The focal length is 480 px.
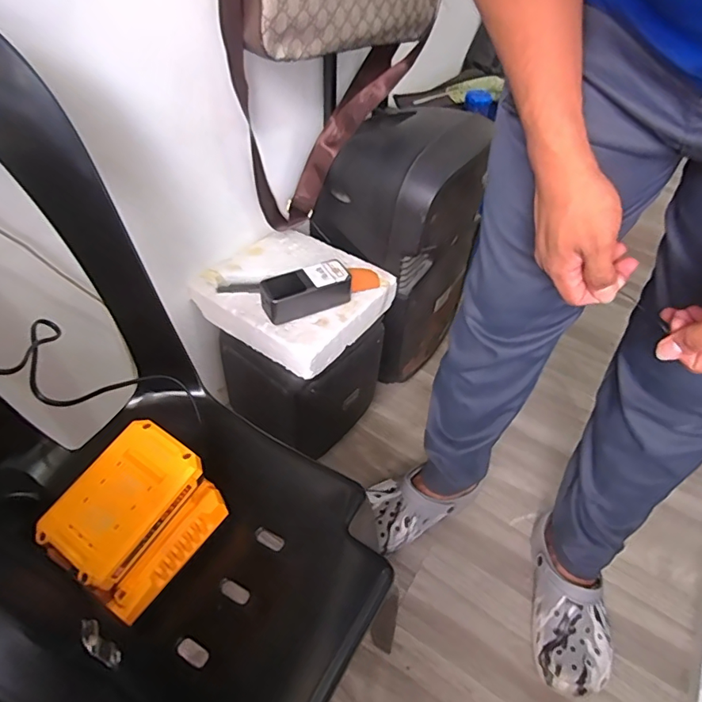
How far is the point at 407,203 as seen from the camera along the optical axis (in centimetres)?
71.9

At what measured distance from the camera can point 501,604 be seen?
2.524ft

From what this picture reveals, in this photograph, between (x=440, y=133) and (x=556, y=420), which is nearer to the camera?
(x=440, y=133)

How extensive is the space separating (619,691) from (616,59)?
0.836m

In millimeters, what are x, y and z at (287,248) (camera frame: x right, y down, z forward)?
(-110, -176, 831)

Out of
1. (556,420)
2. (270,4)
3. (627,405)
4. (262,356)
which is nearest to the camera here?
(270,4)

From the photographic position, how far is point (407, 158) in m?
0.728

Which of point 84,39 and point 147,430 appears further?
point 84,39

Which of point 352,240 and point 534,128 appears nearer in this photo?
point 534,128

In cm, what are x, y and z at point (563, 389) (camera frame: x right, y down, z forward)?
(46.8, 8.4, 106.4)

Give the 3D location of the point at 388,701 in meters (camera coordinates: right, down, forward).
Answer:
(0.054, 0.506, 0.699)

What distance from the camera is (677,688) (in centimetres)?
70.8

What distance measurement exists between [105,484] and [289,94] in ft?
2.067

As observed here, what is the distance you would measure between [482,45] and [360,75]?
0.608m

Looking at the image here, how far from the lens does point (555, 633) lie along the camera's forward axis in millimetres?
711

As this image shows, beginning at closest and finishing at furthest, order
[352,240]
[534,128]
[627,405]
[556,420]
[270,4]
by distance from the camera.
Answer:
[534,128] → [270,4] → [627,405] → [352,240] → [556,420]

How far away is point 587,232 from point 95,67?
507 millimetres

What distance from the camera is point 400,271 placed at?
803 millimetres

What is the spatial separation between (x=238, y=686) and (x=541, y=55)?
0.530 metres

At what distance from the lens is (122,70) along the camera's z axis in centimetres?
52.2

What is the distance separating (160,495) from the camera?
14.70 inches

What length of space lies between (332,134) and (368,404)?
1.641 feet

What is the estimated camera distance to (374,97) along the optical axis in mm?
789
